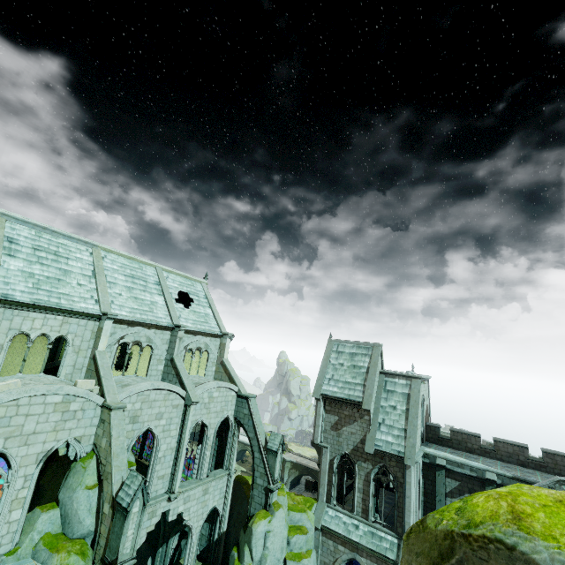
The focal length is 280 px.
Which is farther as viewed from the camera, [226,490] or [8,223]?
[226,490]

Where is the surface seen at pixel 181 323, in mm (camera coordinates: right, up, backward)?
(-8990, -3651, -25125)

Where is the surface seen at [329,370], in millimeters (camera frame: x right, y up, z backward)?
(4658, -8663, -27859)

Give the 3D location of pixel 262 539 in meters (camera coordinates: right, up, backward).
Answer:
(-1.41, -18.25, -20.03)

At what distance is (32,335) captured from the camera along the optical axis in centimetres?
1641

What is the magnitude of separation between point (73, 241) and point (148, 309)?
768cm

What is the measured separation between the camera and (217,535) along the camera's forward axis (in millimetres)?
23109

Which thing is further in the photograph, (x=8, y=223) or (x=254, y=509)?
(x=254, y=509)

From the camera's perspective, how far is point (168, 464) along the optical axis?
780 inches

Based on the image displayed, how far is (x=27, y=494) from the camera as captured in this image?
13.5 m

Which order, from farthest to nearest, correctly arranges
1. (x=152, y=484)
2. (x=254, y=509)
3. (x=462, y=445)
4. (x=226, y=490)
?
1. (x=462, y=445)
2. (x=226, y=490)
3. (x=254, y=509)
4. (x=152, y=484)

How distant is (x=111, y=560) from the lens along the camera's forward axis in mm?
12500

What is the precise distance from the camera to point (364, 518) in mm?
22500

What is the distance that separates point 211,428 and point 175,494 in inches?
189

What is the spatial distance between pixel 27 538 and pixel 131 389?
7313mm

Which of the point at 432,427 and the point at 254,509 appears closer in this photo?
the point at 254,509

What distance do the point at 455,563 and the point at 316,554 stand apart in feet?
84.8

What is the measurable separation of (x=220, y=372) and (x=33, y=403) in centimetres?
1536

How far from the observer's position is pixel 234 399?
83.4 ft

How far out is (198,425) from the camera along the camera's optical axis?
6138cm

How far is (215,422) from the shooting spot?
23531mm

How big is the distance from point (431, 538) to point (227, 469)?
24.1m

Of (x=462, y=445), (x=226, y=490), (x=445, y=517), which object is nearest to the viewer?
(x=445, y=517)
